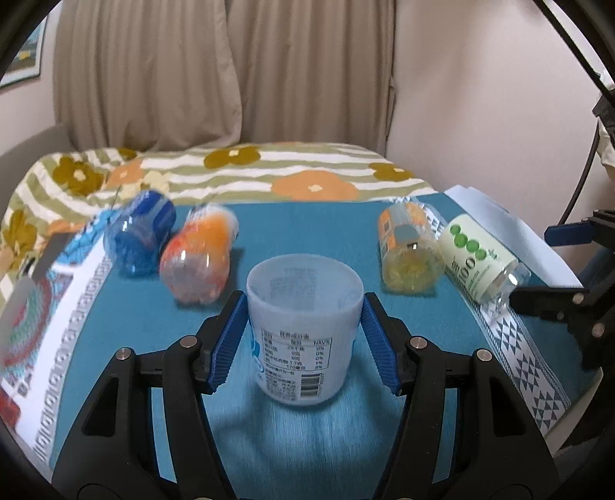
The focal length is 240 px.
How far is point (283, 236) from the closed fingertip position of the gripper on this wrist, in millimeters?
148

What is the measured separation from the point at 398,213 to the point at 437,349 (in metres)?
0.18

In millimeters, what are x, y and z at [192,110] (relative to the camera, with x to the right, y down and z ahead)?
(-612, -675, 1052)

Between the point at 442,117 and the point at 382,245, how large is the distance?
988 mm

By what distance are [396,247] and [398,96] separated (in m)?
1.32

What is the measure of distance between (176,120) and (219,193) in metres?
0.74

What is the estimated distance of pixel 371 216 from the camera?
32.1cm

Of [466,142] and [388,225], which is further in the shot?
[466,142]

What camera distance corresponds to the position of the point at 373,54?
1.07 meters

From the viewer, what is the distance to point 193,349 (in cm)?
6.6

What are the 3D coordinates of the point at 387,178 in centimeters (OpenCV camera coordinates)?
(31.8, -22.2, 87.1)

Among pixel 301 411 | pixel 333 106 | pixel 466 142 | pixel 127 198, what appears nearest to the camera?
pixel 301 411

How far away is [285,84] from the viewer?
3.725 ft

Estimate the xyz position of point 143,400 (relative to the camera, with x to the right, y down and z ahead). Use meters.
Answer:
(-0.052, 0.053, 0.048)

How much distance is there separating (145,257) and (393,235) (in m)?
0.24

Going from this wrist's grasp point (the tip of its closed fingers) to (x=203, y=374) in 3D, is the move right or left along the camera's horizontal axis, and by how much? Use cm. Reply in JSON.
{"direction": "left", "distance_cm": 3.1}

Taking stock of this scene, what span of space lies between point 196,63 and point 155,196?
1.14 metres

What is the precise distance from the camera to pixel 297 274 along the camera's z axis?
12.7 centimetres

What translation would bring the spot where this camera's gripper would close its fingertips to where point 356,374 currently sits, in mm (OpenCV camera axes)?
(36, 64, 16)

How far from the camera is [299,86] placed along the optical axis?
1.15 m

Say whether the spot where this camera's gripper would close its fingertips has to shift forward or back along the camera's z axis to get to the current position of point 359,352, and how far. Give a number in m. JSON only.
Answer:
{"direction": "forward", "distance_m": 0.030}

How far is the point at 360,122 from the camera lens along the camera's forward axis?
52.57 inches

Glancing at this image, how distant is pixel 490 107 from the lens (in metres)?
0.57

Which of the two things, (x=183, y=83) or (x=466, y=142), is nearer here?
(x=466, y=142)

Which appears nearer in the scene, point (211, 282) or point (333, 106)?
point (211, 282)

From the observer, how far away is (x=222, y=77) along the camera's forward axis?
91.8 centimetres

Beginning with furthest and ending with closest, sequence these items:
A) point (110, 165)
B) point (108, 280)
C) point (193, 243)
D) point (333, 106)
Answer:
1. point (333, 106)
2. point (110, 165)
3. point (108, 280)
4. point (193, 243)
